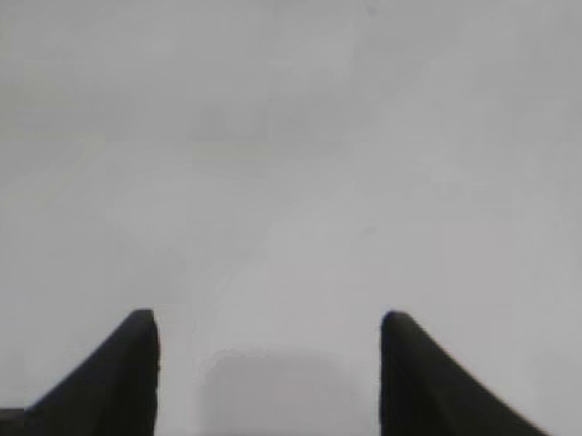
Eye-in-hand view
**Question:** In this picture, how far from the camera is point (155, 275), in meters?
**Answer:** 0.383 m

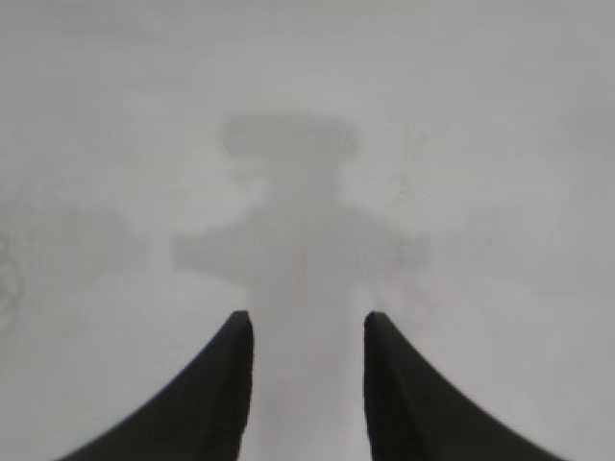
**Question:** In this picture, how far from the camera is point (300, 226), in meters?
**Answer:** 0.352 m

